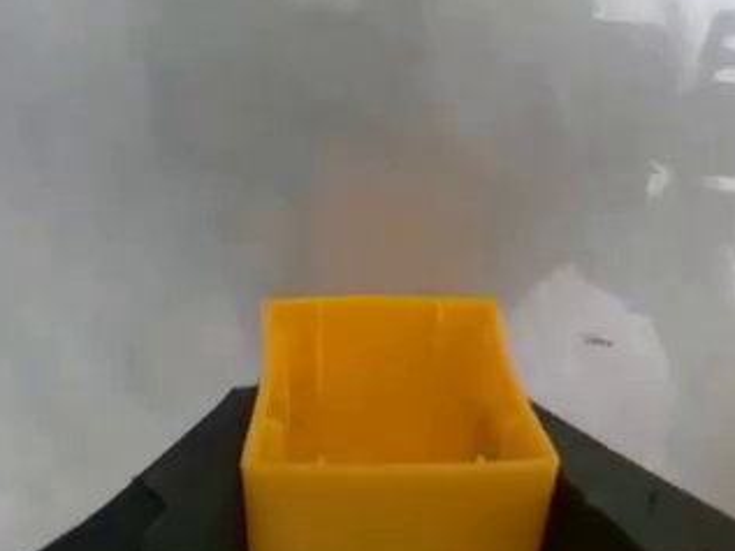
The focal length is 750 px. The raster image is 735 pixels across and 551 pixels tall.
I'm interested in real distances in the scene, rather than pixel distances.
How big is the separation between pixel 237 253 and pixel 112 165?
0.02m

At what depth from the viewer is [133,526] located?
0.06m

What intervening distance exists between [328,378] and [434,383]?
0.54 inches

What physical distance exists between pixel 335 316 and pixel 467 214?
3.2cm

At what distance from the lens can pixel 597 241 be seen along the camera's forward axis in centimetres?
11.5

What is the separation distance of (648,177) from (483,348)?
3.7cm

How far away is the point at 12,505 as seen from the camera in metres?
0.16

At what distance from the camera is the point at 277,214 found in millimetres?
118

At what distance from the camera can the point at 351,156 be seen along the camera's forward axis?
4.43 inches

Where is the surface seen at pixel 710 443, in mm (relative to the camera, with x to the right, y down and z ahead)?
(58, 29, 131)

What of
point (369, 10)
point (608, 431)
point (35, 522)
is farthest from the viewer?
point (35, 522)

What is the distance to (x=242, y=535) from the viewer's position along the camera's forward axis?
0.232ft

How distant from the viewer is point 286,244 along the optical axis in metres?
0.12

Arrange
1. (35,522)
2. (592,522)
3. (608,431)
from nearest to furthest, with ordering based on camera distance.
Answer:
(592,522) < (608,431) < (35,522)

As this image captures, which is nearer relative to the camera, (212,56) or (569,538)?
(569,538)

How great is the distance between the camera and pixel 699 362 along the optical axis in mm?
124

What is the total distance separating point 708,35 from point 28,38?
94 mm

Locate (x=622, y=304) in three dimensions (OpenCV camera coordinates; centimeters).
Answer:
(3.9, 0.5, 12.0)

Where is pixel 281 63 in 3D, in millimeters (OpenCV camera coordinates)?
(-12, -30, 107)

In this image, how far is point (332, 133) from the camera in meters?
0.11

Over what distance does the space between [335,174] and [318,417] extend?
0.123 feet

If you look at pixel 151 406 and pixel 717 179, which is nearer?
pixel 717 179

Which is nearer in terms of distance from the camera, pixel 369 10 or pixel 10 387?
pixel 369 10
